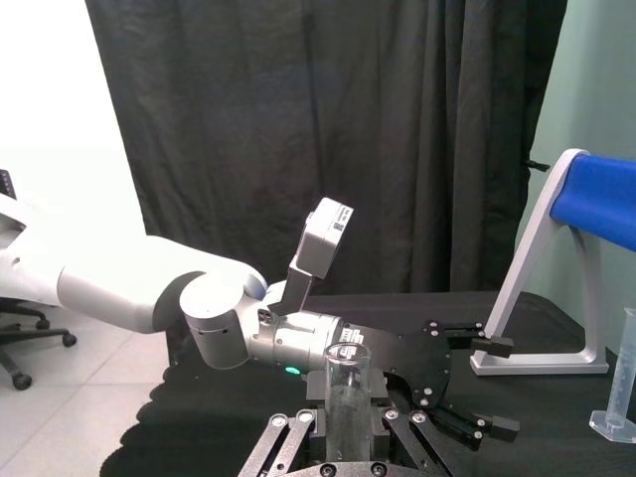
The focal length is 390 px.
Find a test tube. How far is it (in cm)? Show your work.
Location: (348, 397)
Opposite edges: (325, 402), (370, 402)
Span in the image = 370 − 325 = 45 px
True span ≈ 1.6 cm
Distance from the camera = focal length × true span / span in the image = 390 × 1.6 / 45 = 13.9 cm
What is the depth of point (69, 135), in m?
1.960
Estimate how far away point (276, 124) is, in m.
1.164
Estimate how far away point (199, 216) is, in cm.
132.2
